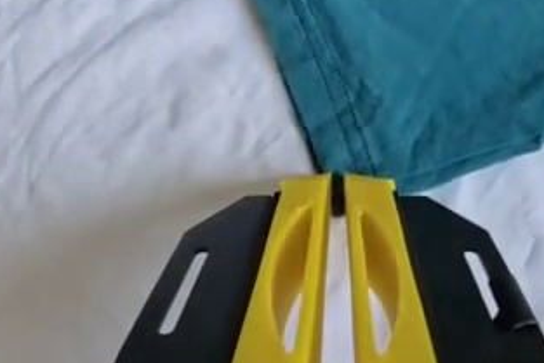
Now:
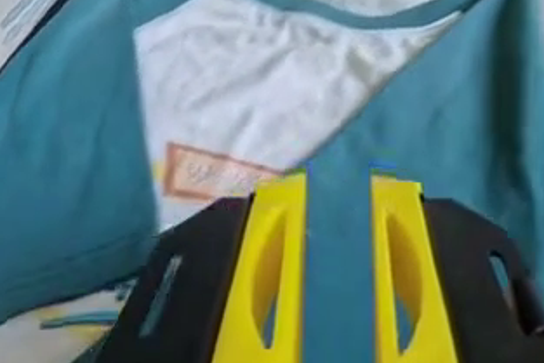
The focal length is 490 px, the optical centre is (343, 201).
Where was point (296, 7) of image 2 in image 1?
out of view
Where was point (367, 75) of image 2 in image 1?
out of view
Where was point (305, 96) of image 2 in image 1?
out of view
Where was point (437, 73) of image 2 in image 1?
out of view
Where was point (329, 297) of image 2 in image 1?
out of view
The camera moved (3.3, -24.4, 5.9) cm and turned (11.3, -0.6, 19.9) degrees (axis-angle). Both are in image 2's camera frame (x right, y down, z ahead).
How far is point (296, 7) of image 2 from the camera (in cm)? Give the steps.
In image 1: out of view, so can't triangulate
Depth ≈ 39.9 cm
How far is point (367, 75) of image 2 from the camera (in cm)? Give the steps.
In image 1: out of view, so can't triangulate
Depth ≈ 36.0 cm
